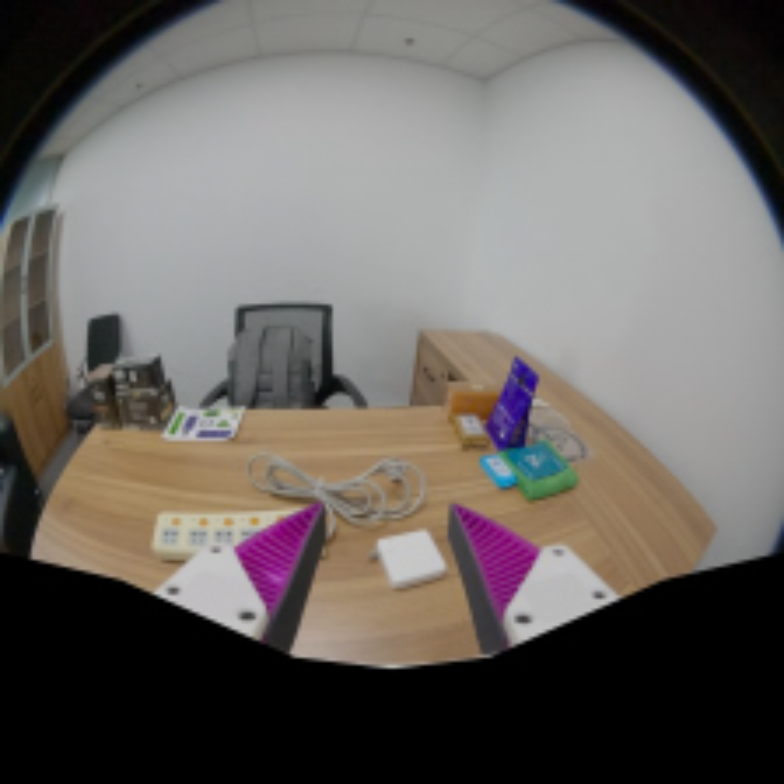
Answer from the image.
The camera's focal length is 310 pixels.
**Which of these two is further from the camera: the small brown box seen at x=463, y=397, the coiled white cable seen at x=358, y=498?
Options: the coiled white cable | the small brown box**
the small brown box

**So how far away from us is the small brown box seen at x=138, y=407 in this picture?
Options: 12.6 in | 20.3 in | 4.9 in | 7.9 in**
20.3 in

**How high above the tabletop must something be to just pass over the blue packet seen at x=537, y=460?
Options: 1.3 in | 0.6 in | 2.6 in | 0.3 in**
1.3 in

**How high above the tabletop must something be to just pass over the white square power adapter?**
1.1 in

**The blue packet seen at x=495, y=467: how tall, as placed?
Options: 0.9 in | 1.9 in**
0.9 in

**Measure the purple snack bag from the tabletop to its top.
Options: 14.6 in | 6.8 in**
6.8 in

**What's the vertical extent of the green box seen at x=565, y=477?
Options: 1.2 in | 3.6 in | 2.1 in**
1.2 in

